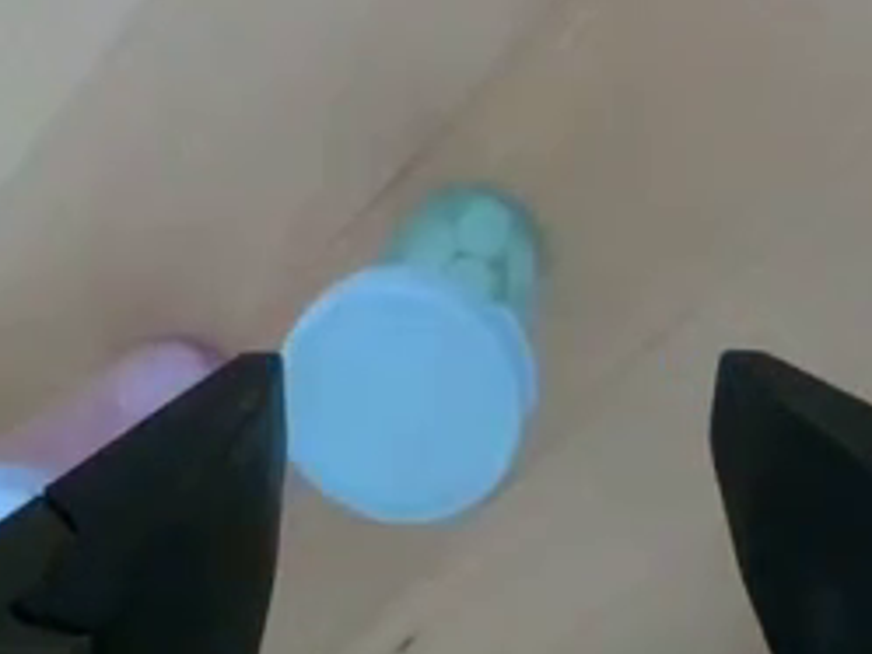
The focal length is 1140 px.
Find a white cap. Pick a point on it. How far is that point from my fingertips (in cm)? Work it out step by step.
Where the fingertips would meet: at (493, 411), depth ~ 11.0 cm
White cap: at (414, 382), depth ~ 11.7 cm
Ahead = object depth - fingertip depth = 11.7 - 11.0 = 0.7 cm
Right of the fingertips ~ -0.7 cm
Down from the fingertips ~ -0.2 cm
Total distance = sqrt(ahead**2 + right**2 + down**2) = sqrt(0.7**2 + (-0.7)**2 + (-0.2)**2) = 1.0 cm
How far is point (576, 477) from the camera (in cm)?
18.3
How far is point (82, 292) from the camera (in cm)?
19.2
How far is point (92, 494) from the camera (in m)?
0.074
